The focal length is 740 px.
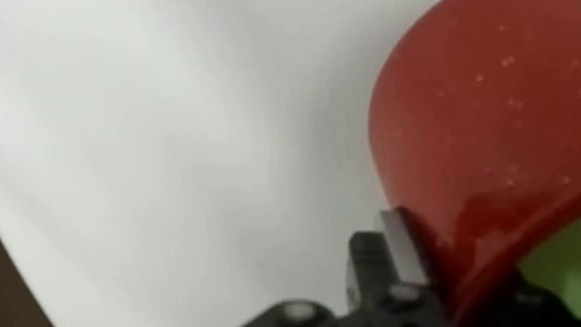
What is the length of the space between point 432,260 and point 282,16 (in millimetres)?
90

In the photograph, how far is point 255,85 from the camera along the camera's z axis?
21.6cm

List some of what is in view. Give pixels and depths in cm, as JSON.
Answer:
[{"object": "red mug", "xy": [534, 77], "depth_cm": 14.1}]

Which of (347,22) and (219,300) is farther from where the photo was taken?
(219,300)

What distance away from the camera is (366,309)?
0.424 ft

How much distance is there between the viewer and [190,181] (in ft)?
0.783

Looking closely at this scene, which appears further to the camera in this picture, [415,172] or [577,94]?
[415,172]

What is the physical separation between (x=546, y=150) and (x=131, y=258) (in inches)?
6.76

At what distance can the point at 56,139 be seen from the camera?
238 mm

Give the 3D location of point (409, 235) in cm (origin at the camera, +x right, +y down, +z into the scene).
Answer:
(2.5, 1.5, 15.4)

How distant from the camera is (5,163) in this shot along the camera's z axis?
247mm

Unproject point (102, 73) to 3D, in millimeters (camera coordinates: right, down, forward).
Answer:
(-57, -27, 222)

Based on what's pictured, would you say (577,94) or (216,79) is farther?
(216,79)

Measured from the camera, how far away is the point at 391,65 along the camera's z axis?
179 mm

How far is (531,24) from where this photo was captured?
15.2 centimetres

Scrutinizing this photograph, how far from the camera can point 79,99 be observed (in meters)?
0.228

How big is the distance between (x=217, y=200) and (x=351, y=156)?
0.156 ft
